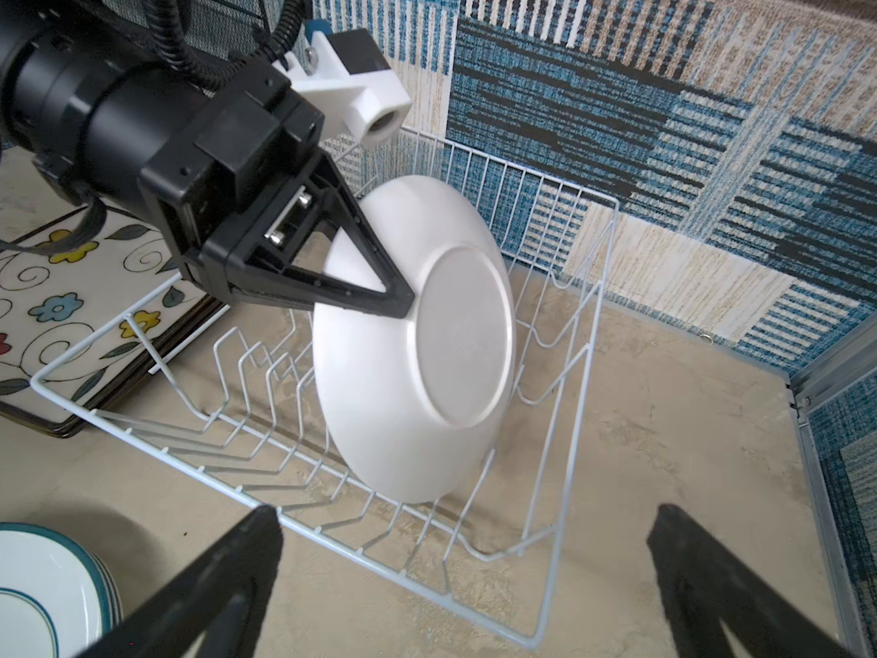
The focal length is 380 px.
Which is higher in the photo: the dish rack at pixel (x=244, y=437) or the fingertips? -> The dish rack at pixel (x=244, y=437)
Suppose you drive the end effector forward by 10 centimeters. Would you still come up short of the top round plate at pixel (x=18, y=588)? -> No
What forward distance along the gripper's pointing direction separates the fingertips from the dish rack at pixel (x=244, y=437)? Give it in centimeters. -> 20.2 centimeters
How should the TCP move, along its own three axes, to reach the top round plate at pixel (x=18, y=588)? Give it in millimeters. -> 299 millimeters left, 176 millimeters down and 86 millimeters forward
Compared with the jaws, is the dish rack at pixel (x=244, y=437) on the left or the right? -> Left
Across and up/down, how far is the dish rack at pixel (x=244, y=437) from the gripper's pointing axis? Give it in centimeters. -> 20.6 centimeters left and 16.2 centimeters down
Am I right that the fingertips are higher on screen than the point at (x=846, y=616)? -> Yes
